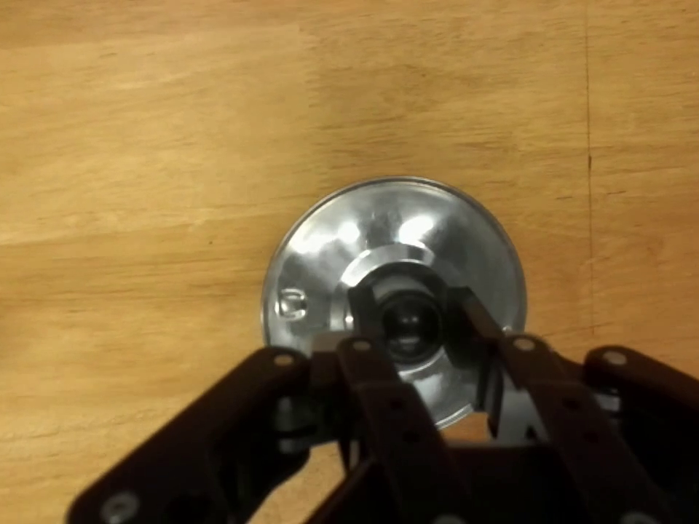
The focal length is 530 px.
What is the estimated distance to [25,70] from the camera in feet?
0.69

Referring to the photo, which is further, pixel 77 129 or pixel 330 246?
pixel 77 129

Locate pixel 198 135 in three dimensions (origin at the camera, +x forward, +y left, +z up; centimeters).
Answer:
(22.1, 6.3, 5.3)

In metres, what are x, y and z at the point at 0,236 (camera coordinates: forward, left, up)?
(0.217, 0.146, 0.011)

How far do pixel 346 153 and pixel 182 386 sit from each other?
12.6 cm

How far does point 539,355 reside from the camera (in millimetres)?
126

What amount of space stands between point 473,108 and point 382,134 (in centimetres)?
4.1

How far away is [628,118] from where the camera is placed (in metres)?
0.24

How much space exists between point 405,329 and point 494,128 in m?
0.12

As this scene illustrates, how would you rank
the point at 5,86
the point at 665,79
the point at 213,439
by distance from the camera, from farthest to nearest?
the point at 665,79 → the point at 5,86 → the point at 213,439

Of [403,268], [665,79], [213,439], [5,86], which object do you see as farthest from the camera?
[665,79]

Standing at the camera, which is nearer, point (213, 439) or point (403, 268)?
point (213, 439)

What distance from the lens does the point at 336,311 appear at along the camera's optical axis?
17.9 centimetres

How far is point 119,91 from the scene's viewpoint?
0.21 metres

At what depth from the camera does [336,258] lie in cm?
17.8

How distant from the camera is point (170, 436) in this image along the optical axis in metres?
0.09

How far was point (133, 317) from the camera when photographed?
228mm

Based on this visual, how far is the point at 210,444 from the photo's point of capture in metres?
0.09

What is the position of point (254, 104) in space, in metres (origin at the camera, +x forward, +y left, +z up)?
(0.222, 0.040, 0.066)

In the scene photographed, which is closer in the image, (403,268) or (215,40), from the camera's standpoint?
(403,268)

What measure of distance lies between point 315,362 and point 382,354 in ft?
0.05

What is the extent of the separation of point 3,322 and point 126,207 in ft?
0.24

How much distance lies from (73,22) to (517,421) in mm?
217
